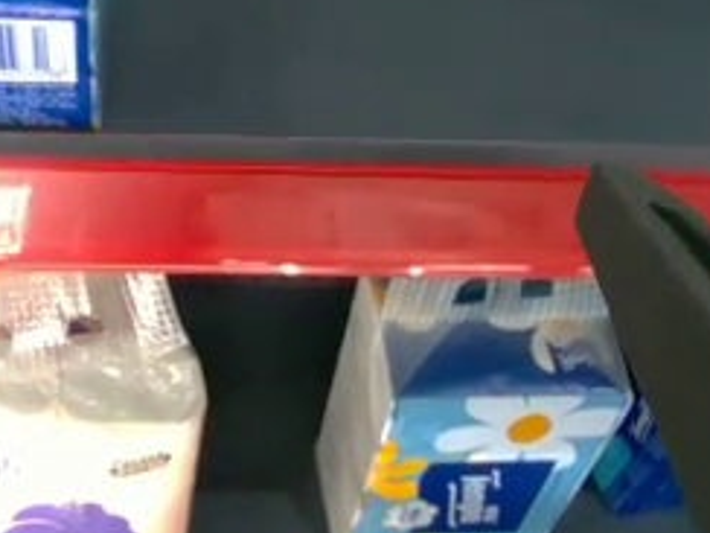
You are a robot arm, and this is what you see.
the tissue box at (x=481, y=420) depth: 581 mm
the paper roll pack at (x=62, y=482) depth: 551 mm
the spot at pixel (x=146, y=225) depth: 330 mm
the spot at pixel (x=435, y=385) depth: 558 mm
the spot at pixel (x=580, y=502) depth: 794 mm
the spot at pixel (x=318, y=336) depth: 842 mm
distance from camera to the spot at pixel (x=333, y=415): 713 mm
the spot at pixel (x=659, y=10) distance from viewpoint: 436 mm
